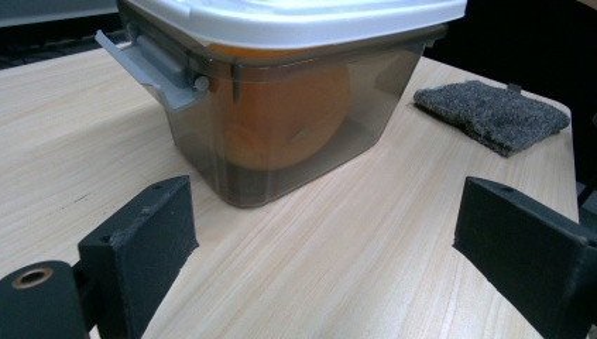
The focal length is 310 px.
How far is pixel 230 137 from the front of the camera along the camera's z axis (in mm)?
193

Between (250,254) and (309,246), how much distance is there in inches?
1.73

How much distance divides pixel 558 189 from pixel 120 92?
49.3cm

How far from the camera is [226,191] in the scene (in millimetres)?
235

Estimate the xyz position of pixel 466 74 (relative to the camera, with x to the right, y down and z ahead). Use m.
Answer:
(0.301, -0.171, 0.545)

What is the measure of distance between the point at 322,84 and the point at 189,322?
167mm

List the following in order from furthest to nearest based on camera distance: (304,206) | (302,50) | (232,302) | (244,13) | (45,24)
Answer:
(45,24)
(304,206)
(232,302)
(302,50)
(244,13)

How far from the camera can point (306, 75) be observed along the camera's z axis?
0.169m

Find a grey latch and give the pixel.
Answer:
(151,68)

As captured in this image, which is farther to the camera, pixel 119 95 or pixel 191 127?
pixel 119 95

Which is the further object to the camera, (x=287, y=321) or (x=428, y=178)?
(x=428, y=178)

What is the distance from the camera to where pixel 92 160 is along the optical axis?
0.871ft

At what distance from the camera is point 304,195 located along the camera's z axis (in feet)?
0.871

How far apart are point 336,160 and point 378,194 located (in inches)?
1.95

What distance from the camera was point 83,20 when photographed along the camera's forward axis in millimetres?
1601

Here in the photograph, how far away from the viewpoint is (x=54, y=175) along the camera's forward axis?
0.246 m

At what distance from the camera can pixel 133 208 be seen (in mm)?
74

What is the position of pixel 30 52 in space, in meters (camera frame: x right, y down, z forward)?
(-1.315, -0.572, 1.478)
